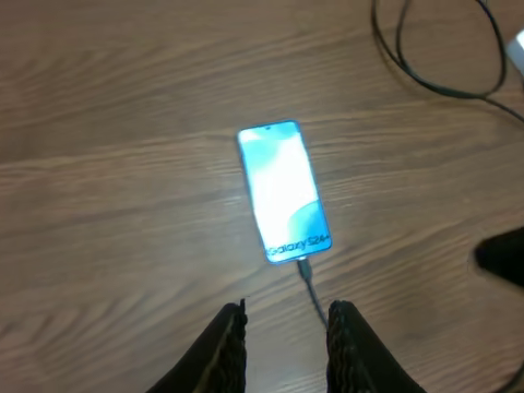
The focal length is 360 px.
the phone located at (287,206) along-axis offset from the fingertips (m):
0.28
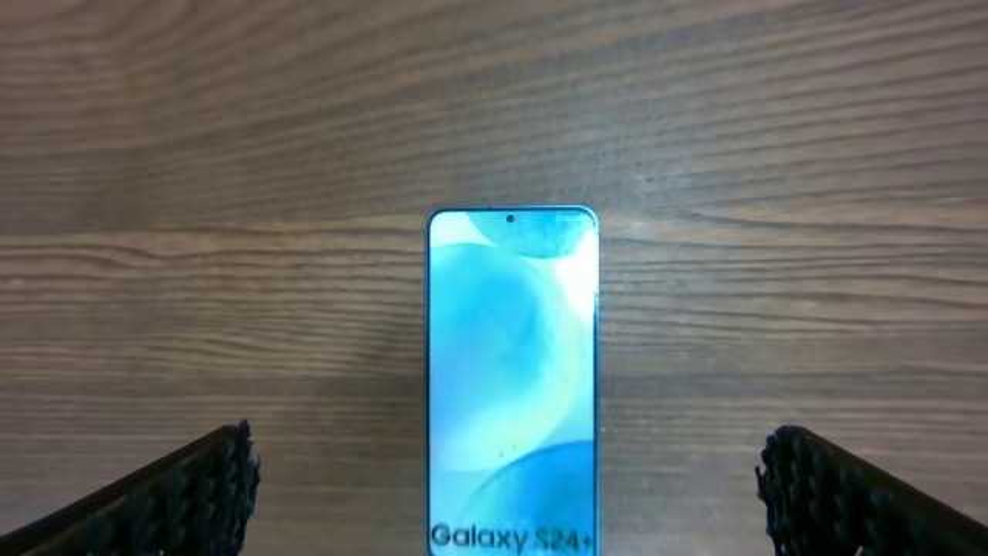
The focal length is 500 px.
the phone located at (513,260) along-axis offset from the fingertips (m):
0.13
